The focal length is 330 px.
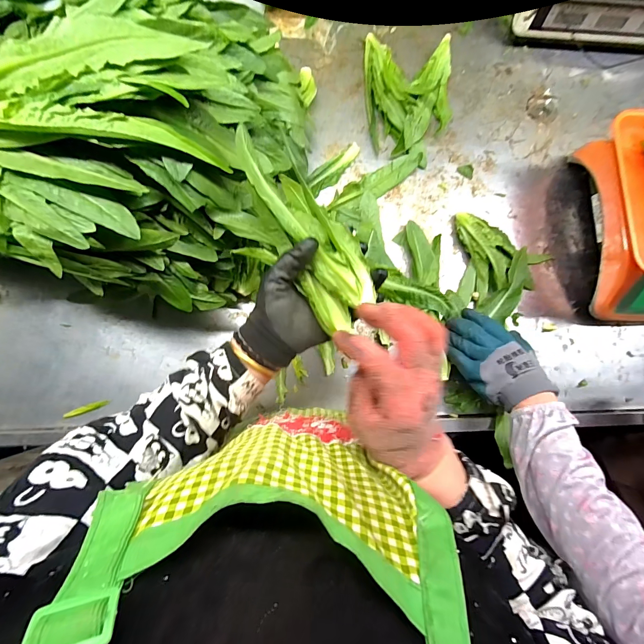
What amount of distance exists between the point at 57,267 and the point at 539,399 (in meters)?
0.565

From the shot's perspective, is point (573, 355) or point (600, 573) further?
point (573, 355)

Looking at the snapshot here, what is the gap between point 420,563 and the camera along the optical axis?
0.192 m

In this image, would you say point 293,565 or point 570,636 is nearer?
point 293,565

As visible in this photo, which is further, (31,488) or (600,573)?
(600,573)

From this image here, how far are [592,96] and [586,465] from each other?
0.638 m

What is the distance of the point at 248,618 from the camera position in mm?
152

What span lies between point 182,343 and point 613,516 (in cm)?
55.6

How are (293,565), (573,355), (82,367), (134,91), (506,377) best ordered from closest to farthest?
(293,565) → (134,91) → (506,377) → (82,367) → (573,355)

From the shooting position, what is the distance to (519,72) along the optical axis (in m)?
0.584

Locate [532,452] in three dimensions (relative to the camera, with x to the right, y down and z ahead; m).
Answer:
(0.248, 0.154, 0.389)

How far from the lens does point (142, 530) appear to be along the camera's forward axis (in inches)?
6.90

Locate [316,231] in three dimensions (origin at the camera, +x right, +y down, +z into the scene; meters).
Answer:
(-0.005, -0.094, 0.344)

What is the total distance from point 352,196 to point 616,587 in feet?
1.784

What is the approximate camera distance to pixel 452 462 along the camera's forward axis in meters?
0.292

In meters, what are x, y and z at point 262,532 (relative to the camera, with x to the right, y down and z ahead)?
(-0.034, 0.120, 0.188)

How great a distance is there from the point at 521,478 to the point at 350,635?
33.8 cm

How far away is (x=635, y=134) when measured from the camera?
448 millimetres

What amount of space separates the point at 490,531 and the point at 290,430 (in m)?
0.187

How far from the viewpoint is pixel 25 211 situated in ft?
1.034

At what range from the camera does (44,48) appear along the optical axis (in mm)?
312

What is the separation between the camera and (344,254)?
0.334 m

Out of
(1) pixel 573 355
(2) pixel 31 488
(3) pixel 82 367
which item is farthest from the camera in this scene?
(1) pixel 573 355
